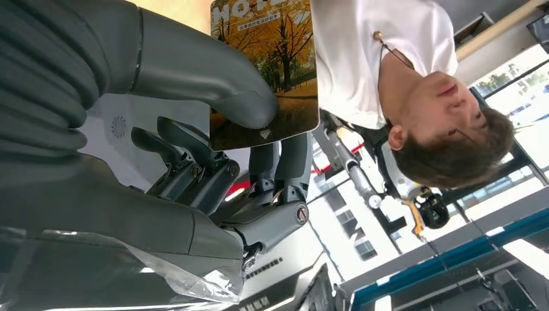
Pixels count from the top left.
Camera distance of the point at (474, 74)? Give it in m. 2.62
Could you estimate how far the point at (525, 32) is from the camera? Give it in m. 2.47
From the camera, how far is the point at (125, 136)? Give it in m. 1.11
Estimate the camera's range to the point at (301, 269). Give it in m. 5.59
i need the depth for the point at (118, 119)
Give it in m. 1.13
